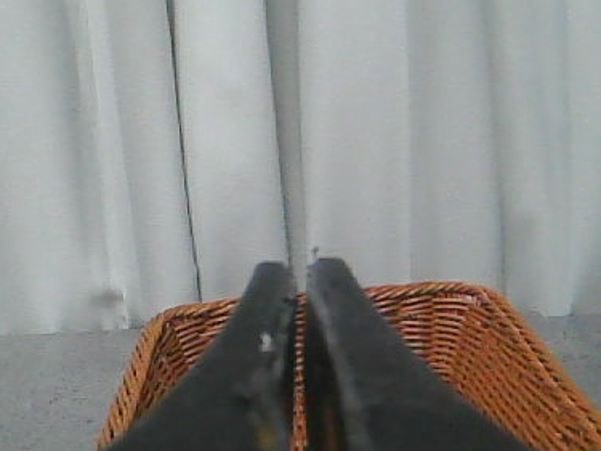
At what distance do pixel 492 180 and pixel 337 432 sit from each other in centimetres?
61.9

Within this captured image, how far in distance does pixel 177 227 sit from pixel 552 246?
0.323 m

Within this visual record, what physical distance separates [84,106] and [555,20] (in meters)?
0.404

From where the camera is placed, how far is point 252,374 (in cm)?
8.1

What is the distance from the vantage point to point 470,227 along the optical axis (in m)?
0.682

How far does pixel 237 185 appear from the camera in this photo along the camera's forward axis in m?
0.667

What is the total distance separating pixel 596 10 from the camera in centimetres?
61.0

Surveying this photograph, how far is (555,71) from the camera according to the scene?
0.648m

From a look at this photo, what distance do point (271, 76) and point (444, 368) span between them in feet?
0.892

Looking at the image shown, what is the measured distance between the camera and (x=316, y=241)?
0.687 meters

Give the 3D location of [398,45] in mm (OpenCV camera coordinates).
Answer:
(79, -145, 628)

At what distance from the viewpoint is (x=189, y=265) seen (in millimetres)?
696

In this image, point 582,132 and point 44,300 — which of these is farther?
point 44,300

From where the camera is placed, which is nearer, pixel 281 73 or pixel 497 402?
pixel 497 402

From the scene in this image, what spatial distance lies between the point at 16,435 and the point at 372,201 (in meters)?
0.321

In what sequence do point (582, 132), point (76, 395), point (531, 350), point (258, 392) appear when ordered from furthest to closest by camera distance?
1. point (582, 132)
2. point (76, 395)
3. point (531, 350)
4. point (258, 392)

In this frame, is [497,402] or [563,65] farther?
[563,65]

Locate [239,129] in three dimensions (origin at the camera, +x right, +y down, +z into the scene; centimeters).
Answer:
(-5.1, -8.0, 65.3)

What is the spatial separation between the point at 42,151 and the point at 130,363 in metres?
0.263

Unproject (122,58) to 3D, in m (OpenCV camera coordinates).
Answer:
(-0.147, -0.137, 0.641)

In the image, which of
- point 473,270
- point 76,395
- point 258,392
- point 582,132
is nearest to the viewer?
point 258,392

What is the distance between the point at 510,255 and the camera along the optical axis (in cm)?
70.3

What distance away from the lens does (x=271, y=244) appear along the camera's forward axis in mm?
684
